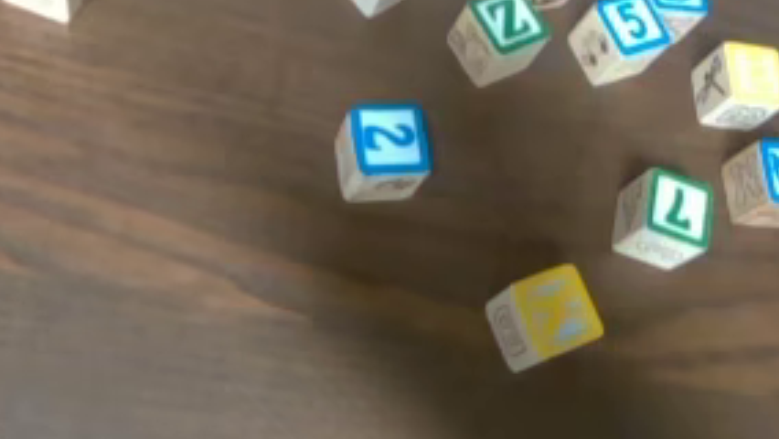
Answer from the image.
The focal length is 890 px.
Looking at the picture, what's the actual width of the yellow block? about 42 mm
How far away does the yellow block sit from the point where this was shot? about 341 mm
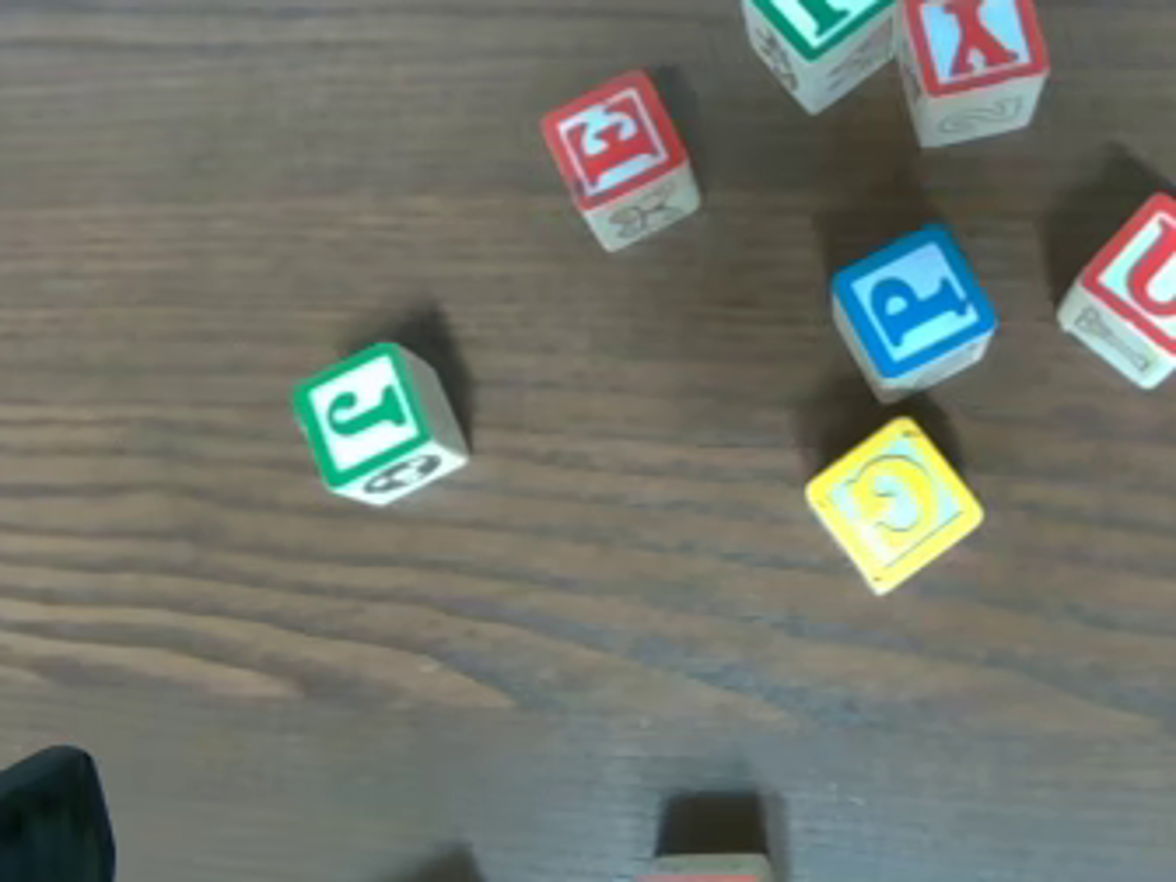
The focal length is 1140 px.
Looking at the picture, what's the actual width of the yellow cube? about 31 mm
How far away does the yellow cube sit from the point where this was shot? about 259 mm
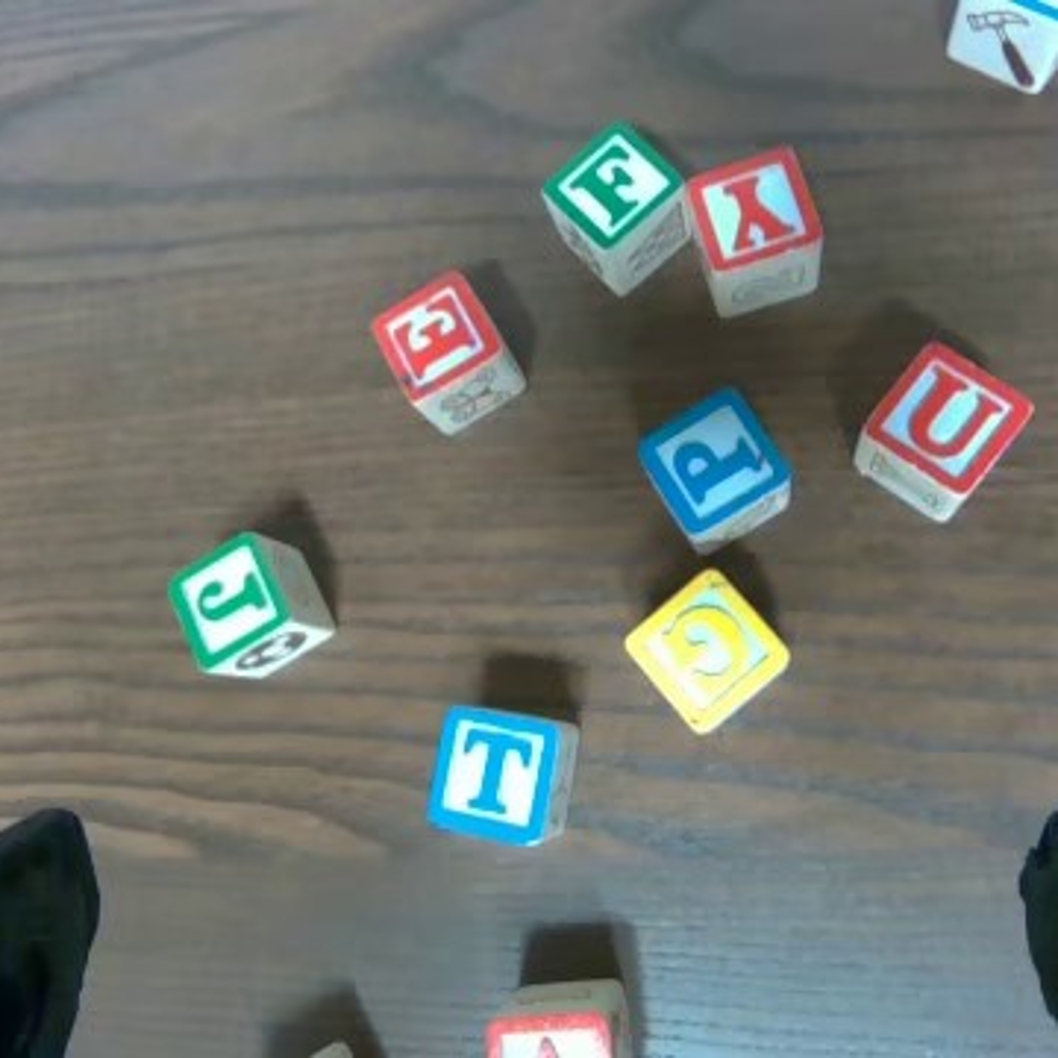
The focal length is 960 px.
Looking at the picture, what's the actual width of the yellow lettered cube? about 30 mm
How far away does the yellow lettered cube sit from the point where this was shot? about 235 mm
